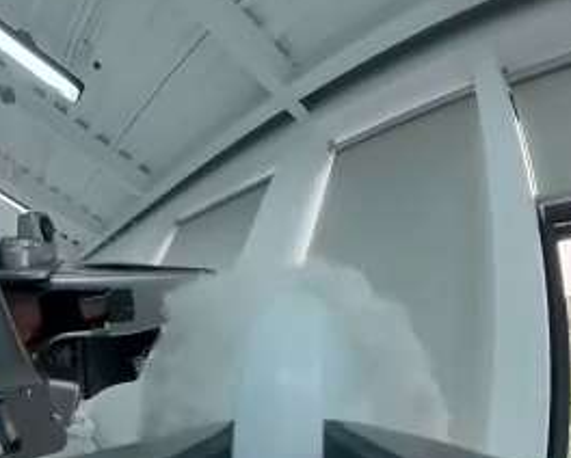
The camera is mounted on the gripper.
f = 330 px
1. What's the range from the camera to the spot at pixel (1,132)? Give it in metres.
2.939 m.
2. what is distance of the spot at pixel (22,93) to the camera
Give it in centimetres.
227.9 cm.
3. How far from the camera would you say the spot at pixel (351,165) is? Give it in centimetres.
148.2 cm.
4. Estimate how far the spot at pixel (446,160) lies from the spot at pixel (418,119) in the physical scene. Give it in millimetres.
334 mm.
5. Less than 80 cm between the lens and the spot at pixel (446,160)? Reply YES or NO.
NO.
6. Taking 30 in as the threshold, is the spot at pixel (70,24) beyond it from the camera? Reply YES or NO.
YES.
